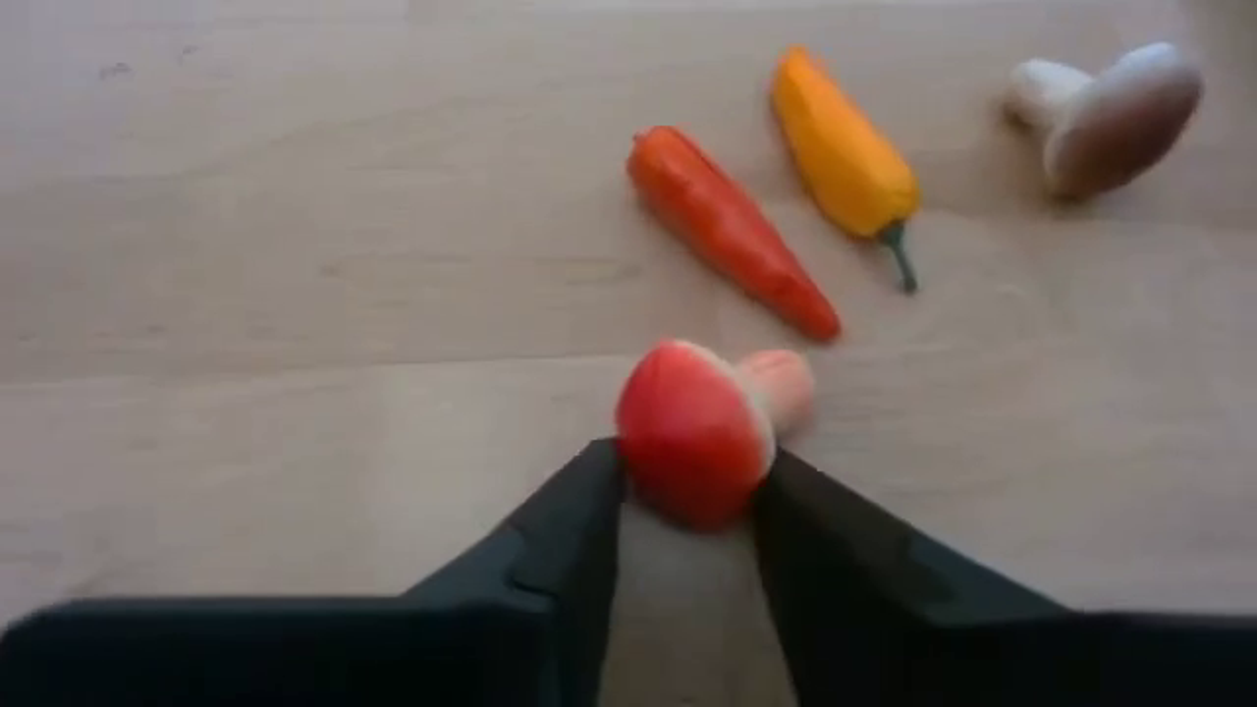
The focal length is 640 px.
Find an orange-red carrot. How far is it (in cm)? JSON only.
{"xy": [729, 230], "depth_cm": 12.2}
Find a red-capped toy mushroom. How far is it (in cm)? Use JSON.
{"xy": [692, 417], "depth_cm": 9.4}
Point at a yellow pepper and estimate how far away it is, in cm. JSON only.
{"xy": [841, 142], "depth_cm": 12.9}
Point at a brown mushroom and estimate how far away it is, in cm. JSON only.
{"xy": [1104, 118], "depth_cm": 12.2}
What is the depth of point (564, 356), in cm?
12.4
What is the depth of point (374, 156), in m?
0.144
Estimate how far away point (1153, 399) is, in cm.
11.9
